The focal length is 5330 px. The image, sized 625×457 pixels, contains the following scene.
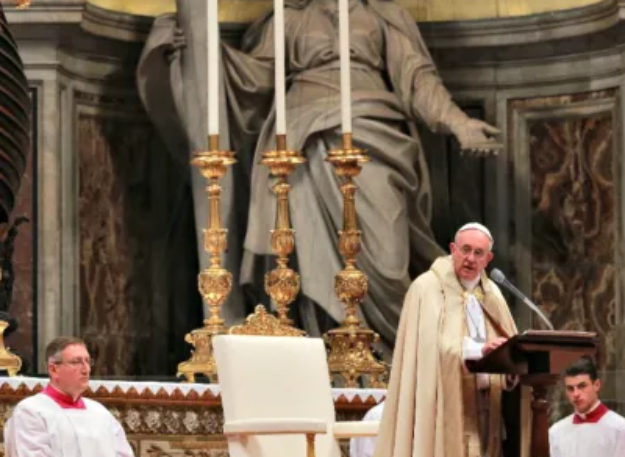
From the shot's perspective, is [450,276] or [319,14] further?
[319,14]

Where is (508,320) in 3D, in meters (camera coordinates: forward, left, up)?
(16.80, -0.62, -0.29)

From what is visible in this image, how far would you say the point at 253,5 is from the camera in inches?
1014

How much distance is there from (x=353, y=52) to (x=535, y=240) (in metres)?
1.69

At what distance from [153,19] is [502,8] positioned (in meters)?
1.86

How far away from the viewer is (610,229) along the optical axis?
25.0 m

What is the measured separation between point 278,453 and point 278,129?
7.53ft

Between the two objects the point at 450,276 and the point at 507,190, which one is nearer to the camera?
the point at 450,276

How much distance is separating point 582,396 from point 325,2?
587 cm

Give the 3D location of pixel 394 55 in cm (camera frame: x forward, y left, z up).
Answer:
(2455, -38, 80)

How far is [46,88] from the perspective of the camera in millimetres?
24302

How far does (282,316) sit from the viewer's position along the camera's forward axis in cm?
2044

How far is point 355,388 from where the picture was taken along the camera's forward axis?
809 inches

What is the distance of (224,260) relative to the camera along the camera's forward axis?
79.2 feet

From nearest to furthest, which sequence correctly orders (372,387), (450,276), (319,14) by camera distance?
(450,276)
(372,387)
(319,14)

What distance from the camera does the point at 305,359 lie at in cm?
1870

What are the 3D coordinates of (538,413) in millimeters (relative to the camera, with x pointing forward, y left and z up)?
(15490, -657, -538)

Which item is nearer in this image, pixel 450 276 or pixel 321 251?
pixel 450 276

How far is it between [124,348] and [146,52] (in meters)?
1.55

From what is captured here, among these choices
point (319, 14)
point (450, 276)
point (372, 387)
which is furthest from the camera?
point (319, 14)

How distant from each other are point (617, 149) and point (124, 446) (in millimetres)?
7946

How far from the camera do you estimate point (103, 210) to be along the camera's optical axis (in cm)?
2498

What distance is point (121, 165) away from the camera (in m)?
25.2
